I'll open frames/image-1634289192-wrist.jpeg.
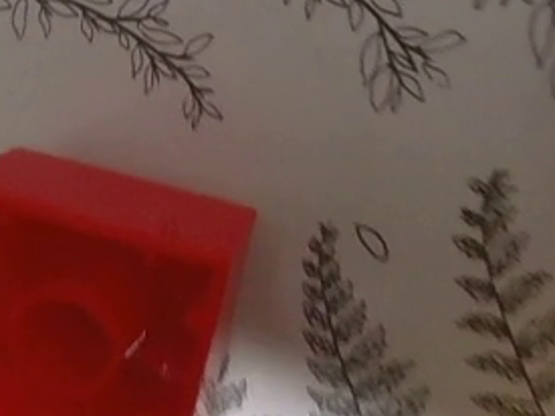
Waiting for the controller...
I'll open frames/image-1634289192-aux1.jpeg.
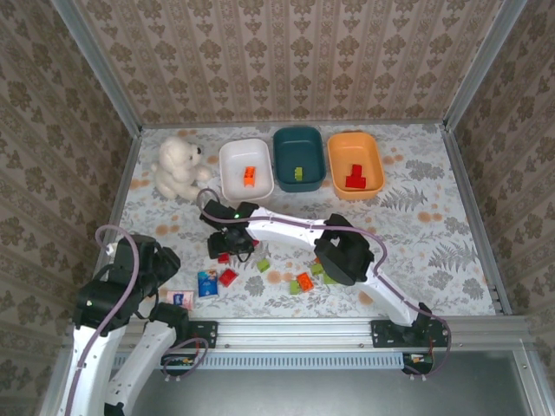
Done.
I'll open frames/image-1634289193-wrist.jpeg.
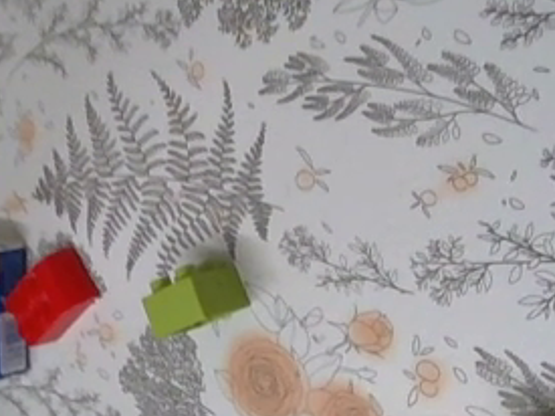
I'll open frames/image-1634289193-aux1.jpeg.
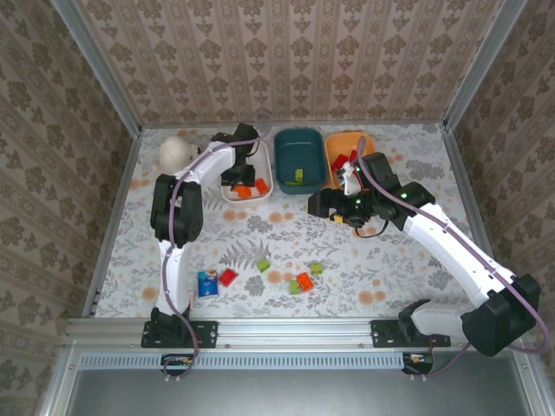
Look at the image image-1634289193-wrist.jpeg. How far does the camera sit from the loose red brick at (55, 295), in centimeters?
39.6
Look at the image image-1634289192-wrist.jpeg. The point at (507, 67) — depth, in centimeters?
9.0
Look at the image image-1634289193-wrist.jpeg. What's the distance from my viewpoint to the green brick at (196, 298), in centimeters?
32.3
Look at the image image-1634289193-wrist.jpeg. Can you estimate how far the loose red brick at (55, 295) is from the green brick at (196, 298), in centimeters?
10.9
